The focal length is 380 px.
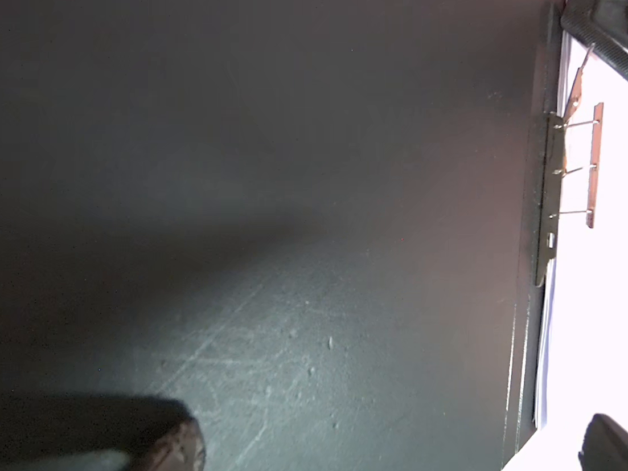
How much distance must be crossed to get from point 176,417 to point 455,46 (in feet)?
0.49

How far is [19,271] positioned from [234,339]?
0.05m

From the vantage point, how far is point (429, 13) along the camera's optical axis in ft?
0.43

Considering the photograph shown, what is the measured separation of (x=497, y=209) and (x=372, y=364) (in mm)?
97

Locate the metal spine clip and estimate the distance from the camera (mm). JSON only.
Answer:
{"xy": [579, 165], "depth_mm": 236}

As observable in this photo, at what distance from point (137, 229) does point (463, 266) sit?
130 millimetres

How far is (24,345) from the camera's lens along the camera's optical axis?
0.09 m

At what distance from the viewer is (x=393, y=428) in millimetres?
154

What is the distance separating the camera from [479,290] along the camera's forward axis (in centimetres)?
17.8

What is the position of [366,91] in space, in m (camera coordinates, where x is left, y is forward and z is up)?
(-0.018, 0.122, 0.044)

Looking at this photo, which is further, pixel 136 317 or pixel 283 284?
pixel 283 284

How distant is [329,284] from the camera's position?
0.13 metres

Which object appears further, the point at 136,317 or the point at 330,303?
the point at 330,303

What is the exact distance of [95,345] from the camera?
9.3 centimetres

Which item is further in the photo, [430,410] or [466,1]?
[430,410]

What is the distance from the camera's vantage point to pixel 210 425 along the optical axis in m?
0.11

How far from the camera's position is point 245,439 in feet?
0.38

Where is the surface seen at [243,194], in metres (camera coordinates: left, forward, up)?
(0.017, 0.106, 0.010)
